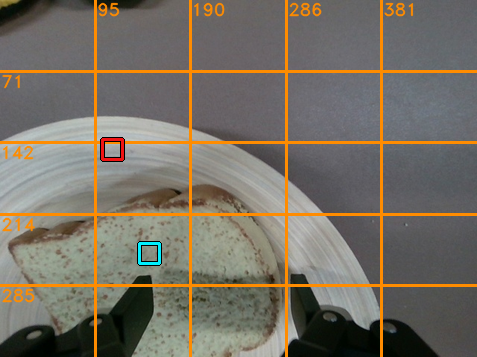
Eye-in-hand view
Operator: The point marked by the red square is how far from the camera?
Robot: About 14.9 centimetres
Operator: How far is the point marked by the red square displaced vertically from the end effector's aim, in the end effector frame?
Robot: Up 7.7 centimetres
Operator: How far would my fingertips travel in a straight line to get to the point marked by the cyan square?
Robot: About 4.4 centimetres
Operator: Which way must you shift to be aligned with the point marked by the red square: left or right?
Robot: Left
